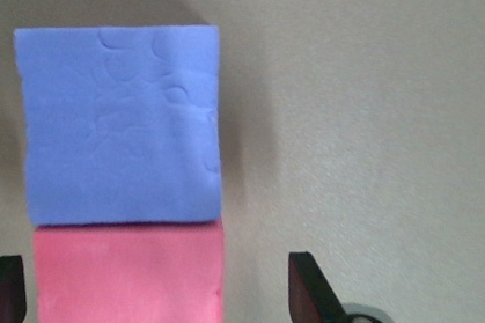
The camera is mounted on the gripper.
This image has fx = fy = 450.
Tell me the sideways distance I'd have to cover to line up with the purple block at pixel column 120, row 126. (in m) A rough figure will do.

Roughly 0.01 metres left.

How would the gripper need to translate, in its own coordinates, for its tips to touch the red block at pixel column 127, row 307? (in m) A rough figure will do.

0.01 metres left, 0.00 metres down and 0.03 metres back from the fingertips.

Determine the vertical component, in the gripper camera image, of the purple block at pixel column 120, row 126's offset from the gripper's pointing line. (in m) A rough figure will do.

Offset is 0.05 metres up.

